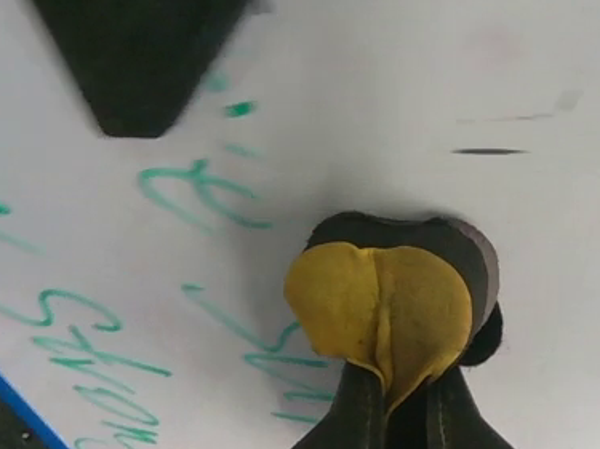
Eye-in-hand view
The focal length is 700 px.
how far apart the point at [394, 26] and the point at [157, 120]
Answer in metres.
0.042
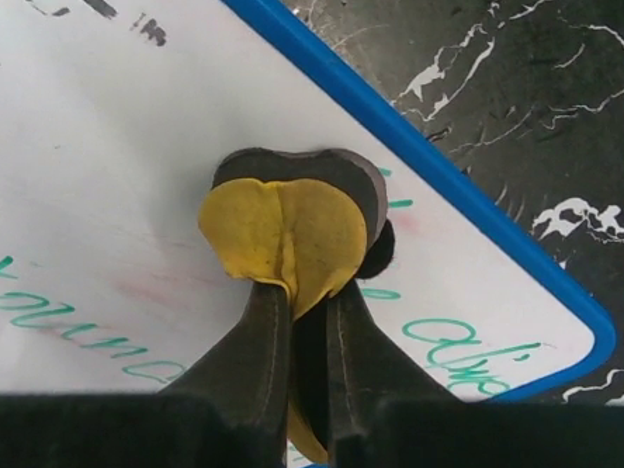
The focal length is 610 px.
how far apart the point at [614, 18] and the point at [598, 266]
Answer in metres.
0.112
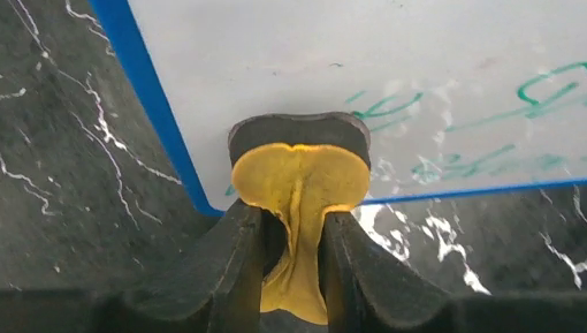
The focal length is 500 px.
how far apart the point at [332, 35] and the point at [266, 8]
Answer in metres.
0.017
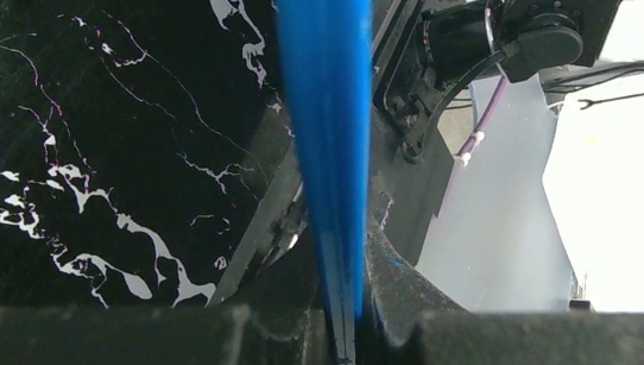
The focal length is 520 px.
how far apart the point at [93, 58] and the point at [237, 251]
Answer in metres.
0.108
